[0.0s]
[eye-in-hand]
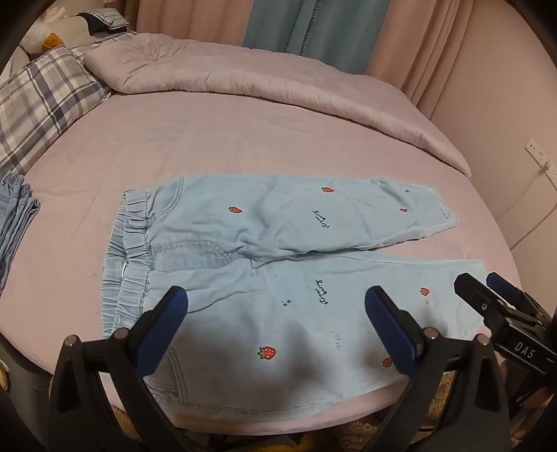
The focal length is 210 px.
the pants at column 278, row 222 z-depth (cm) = 25.0
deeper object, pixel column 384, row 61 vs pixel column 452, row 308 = pixel column 384, row 61
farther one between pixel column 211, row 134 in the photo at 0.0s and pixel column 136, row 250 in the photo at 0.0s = pixel column 211, row 134 in the photo at 0.0s
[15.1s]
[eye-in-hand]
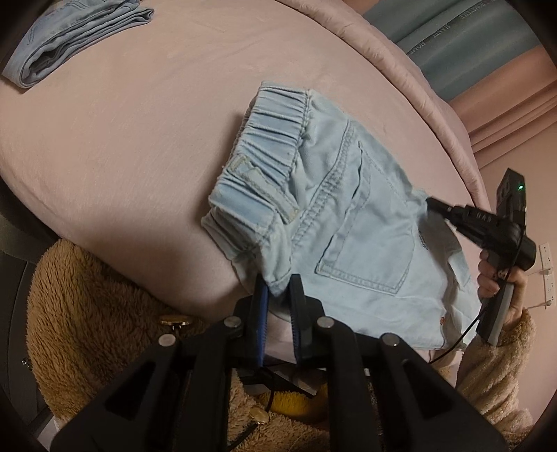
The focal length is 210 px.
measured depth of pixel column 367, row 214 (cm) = 19.0
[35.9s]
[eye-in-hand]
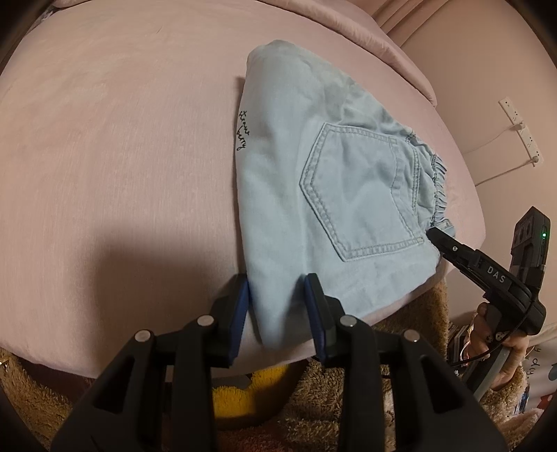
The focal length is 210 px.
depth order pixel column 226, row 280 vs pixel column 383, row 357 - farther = pixel column 226, row 280
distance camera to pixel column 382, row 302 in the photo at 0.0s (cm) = 8.9
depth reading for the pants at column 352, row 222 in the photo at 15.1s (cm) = 17.8
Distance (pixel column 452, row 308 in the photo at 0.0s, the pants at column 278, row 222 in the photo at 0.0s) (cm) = 33.0
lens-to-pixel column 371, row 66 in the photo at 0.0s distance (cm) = 104.7
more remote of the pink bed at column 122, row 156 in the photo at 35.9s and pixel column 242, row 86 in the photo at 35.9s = pixel column 242, row 86 in the photo at 35.9s
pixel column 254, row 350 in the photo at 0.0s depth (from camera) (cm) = 17.1
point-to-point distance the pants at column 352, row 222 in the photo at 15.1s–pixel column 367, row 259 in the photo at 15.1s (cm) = 3.9
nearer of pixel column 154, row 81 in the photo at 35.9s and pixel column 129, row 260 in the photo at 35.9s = pixel column 129, row 260 in the photo at 35.9s
